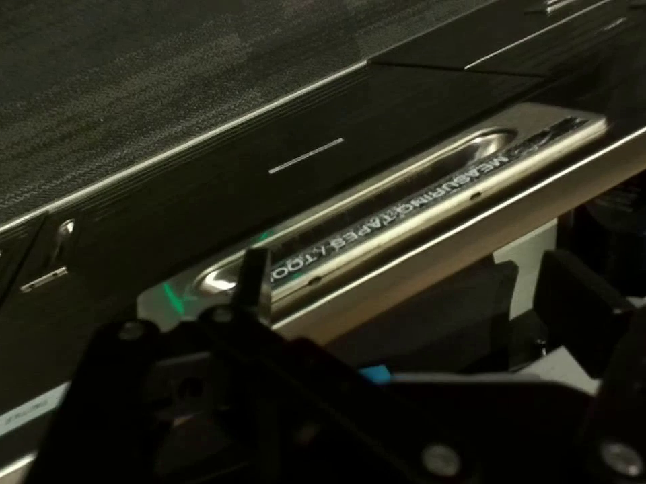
<question>Which one is farther, camera-wise: the spot at pixel (92, 44) or the spot at pixel (359, 48)?</question>
<answer>The spot at pixel (359, 48) lies farther out.</answer>
<question>is the spot at pixel (493, 246) nearer to camera compared to the spot at pixel (37, 181)
Yes or no?</question>
<answer>Yes</answer>
<question>Which lies at a shorter distance from the camera: the spot at pixel (437, 205) or the spot at pixel (13, 113)?</question>
<answer>The spot at pixel (437, 205), I think.</answer>
<question>Range to the spot at pixel (103, 87)? A rough figure will do.</question>
<answer>The camera is 34 inches from the spot at pixel (103, 87).</answer>
<question>What's the distance between the spot at pixel (13, 113) and the spot at pixel (92, 44)? A rough figure will do.</question>
<answer>It comes to 7 inches.</answer>
<question>Now find how far the spot at pixel (37, 181) is from the spot at pixel (493, 246). A rough figure will do.</question>
<answer>roughly 34 inches</answer>
